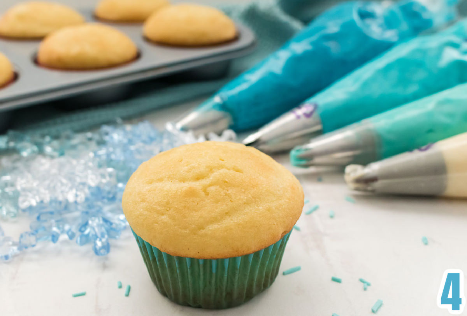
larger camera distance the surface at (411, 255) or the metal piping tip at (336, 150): metal piping tip at (336, 150)
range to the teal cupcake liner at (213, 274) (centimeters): 26.0
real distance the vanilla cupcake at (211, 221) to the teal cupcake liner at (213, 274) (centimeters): 2.2
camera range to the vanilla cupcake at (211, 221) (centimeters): 25.5
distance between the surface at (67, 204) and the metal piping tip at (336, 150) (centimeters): 14.1
